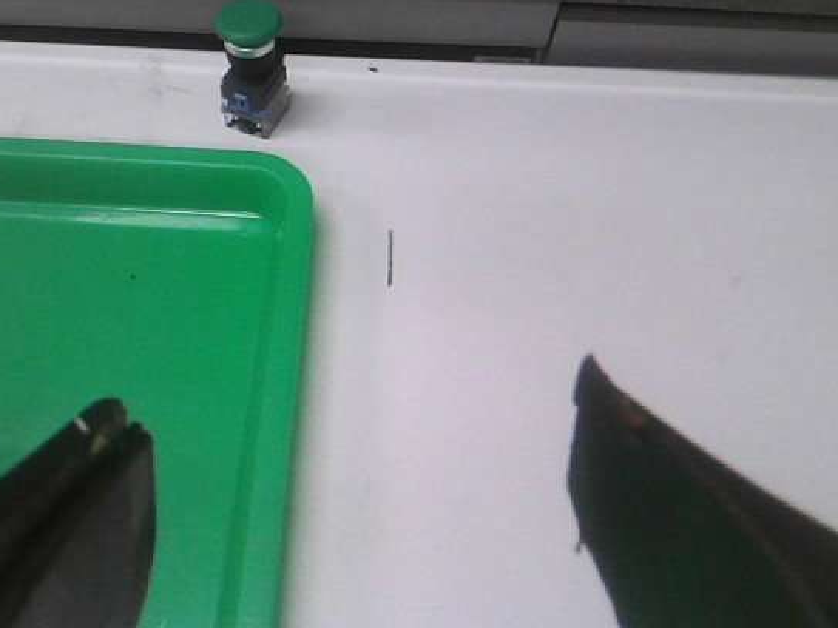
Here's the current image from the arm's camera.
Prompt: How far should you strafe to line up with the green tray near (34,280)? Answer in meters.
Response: left by 0.165

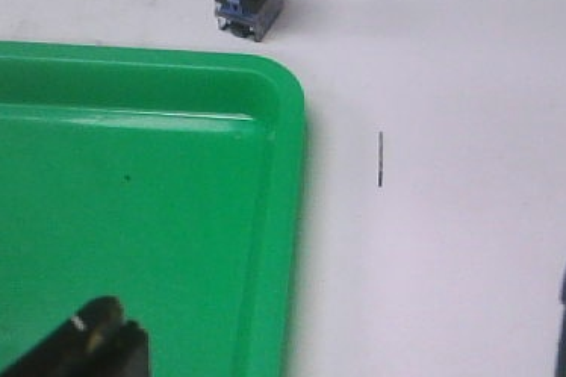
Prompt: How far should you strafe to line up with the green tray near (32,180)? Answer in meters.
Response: left by 0.165

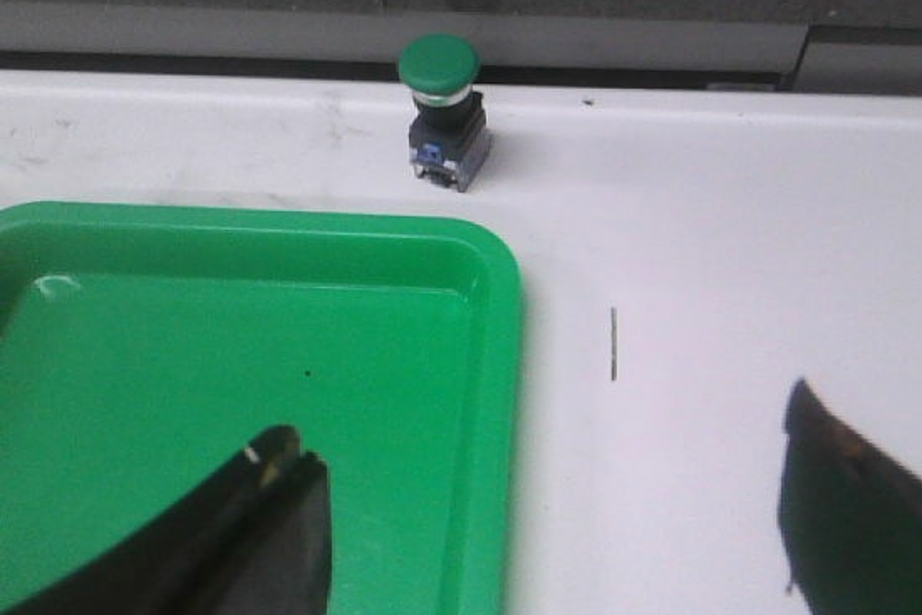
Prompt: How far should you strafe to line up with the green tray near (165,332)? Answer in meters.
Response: left by 0.173

